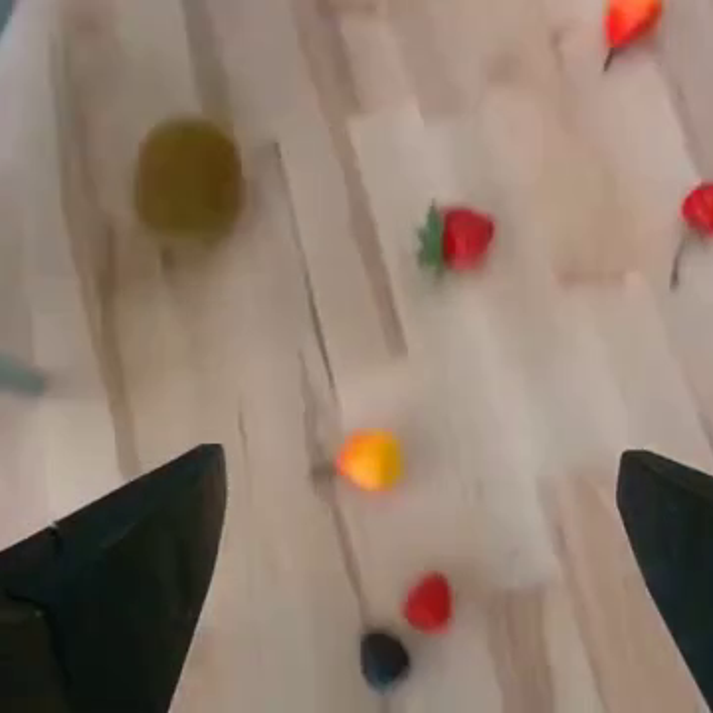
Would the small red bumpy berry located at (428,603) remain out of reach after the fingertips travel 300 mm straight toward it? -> no
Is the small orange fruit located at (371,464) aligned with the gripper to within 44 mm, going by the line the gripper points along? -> no
